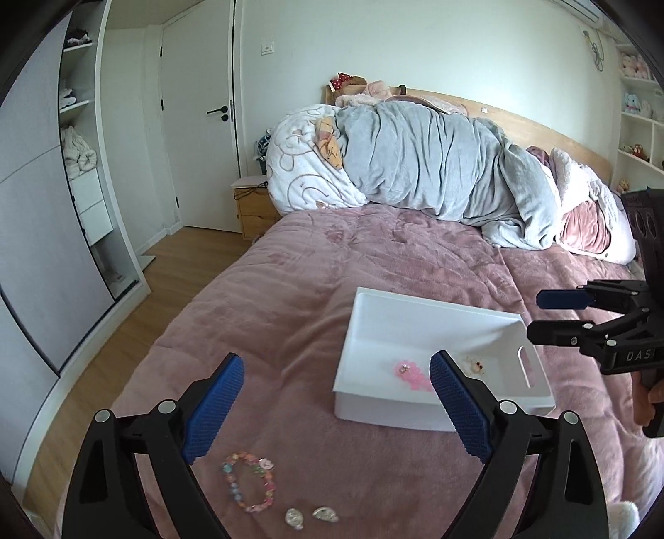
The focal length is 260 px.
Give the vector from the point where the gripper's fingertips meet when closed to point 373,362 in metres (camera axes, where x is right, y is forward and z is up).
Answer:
(0.061, 0.257, -0.085)

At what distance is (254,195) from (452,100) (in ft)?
3.925

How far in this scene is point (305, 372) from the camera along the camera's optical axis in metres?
0.357

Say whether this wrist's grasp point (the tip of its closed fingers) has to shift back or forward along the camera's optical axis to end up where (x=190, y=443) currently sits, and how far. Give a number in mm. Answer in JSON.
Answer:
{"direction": "back", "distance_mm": 72}

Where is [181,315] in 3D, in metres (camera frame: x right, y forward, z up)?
(-0.274, 0.397, -0.052)

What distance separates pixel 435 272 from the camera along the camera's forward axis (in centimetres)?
59.7

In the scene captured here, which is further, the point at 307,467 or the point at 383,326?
the point at 383,326

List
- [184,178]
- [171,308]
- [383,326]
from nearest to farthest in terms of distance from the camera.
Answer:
[383,326] < [171,308] < [184,178]

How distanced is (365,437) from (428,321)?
0.198 metres

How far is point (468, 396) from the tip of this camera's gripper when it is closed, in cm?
7.3

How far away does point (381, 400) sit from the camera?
248 millimetres

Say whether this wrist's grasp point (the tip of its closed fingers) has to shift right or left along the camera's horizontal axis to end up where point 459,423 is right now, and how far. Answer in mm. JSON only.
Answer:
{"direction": "right", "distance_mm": 47}

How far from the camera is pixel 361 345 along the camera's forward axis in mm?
415

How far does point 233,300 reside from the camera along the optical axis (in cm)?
42.9

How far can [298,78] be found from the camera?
3.721ft

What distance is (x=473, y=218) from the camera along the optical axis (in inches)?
31.85

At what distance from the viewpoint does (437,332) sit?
0.386m

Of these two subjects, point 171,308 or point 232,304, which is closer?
point 232,304

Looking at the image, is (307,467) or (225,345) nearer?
(307,467)

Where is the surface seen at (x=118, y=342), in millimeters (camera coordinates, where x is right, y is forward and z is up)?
(-1196, 1011, -311)

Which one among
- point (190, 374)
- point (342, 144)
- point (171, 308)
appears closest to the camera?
point (190, 374)

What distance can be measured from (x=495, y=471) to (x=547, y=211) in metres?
0.879

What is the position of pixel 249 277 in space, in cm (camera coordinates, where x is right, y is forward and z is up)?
(-17.0, 48.8, 1.7)

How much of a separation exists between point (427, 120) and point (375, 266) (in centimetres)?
59.7

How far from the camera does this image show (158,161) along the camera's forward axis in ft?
5.291

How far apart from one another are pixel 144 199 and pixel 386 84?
2.020 meters

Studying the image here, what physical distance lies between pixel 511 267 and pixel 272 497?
77.3cm
